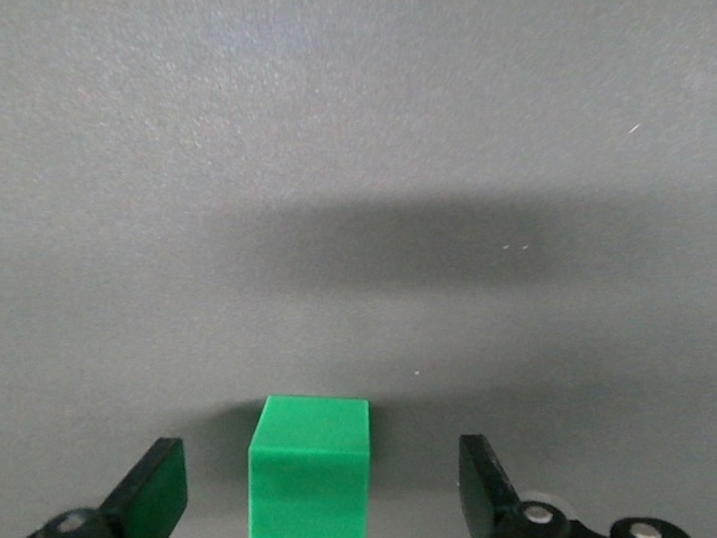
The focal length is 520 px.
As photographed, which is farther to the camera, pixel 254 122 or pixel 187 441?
pixel 187 441

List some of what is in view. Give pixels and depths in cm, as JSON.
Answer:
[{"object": "green cube", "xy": [309, 475], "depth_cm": 15.2}]

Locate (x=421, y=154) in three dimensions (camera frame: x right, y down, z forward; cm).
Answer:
(2.0, -3.6, 16.2)

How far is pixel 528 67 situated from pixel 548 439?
0.126 metres

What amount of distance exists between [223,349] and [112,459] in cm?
6.0

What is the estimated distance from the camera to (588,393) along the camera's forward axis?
17.9 centimetres

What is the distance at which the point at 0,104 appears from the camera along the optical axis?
15.9 centimetres

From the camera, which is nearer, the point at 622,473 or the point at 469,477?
the point at 469,477

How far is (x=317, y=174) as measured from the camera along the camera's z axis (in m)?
0.164

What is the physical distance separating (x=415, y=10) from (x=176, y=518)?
16.3 cm

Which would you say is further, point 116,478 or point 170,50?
point 116,478

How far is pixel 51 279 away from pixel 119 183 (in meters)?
0.041

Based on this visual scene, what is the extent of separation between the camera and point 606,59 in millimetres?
156

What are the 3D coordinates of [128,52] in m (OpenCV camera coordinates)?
(-0.069, -0.065, 0.156)

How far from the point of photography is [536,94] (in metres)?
0.159

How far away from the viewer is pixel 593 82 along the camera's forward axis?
158mm

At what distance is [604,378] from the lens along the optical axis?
0.583 ft

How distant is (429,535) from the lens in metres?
0.191
